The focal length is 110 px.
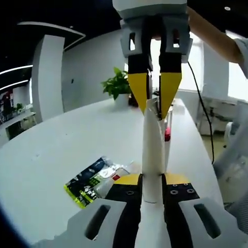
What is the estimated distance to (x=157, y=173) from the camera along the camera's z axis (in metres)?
0.104

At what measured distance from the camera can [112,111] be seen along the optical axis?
887 mm

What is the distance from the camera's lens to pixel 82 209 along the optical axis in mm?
156

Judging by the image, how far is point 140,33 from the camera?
0.091 m

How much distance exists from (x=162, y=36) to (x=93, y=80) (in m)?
2.751

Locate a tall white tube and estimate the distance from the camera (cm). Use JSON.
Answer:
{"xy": [153, 150], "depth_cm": 10.6}

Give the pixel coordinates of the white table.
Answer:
(50, 155)

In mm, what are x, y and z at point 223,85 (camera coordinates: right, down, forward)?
(2025, -853, 1468)

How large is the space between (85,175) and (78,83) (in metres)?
2.942

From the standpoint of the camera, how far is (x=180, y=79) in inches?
3.32

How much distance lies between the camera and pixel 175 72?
8.5 cm

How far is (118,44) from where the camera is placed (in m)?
2.081

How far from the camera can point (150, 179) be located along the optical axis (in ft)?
0.346

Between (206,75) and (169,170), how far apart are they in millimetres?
2326

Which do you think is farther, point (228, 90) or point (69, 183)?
point (228, 90)

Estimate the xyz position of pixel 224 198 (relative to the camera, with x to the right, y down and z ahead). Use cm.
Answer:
(21.6, 17.5, 12.3)

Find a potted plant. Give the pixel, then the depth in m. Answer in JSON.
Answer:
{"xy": [117, 85], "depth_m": 0.941}

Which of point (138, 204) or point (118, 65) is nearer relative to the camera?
point (138, 204)

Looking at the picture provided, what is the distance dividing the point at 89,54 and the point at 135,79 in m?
3.020

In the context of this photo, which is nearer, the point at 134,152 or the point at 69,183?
the point at 69,183
